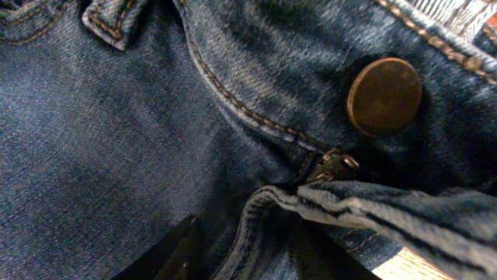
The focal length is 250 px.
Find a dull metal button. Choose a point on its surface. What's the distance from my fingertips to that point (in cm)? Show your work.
Where the fingertips would meet: at (245, 231), depth ~ 9.5 cm
Dull metal button: at (384, 95), depth ~ 8.1 cm
Forward = object depth - fingertip depth = 8.1 - 9.5 = -1.4 cm
Right of the fingertips ~ 4.5 cm
Down from the fingertips ~ -4.9 cm
Total distance = sqrt(forward**2 + right**2 + down**2) = sqrt((-1.4)**2 + 4.5**2 + (-4.9)**2) = 6.8 cm
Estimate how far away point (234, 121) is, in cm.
9.9
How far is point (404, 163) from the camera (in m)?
0.09
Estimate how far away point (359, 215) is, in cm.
6.9
